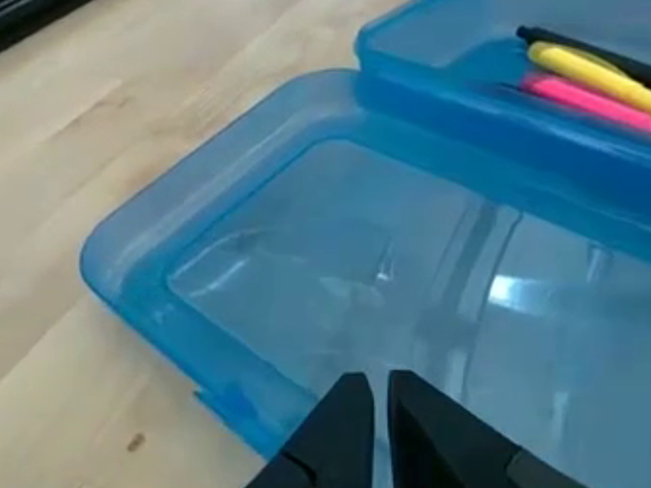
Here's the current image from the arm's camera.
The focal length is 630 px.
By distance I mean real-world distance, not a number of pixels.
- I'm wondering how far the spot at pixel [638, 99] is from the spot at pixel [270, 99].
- 159 mm
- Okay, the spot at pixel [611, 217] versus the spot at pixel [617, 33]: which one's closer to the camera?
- The spot at pixel [611, 217]
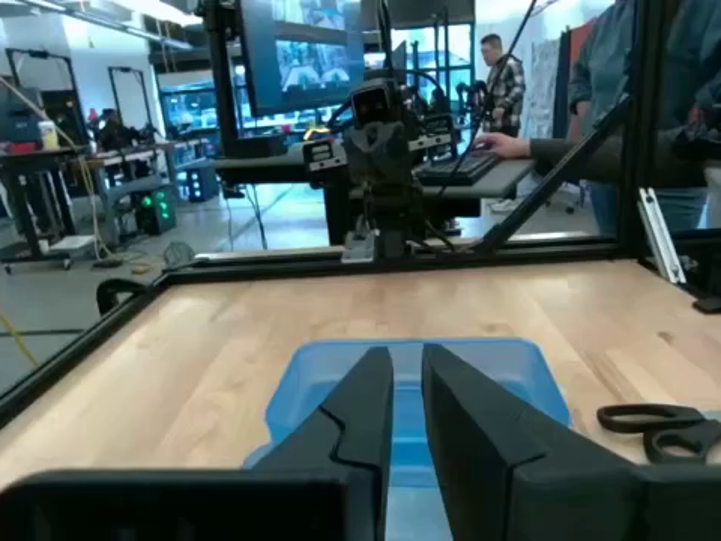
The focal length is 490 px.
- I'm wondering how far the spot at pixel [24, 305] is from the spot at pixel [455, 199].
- 2985 mm
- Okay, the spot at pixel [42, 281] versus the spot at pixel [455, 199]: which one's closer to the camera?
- The spot at pixel [455, 199]
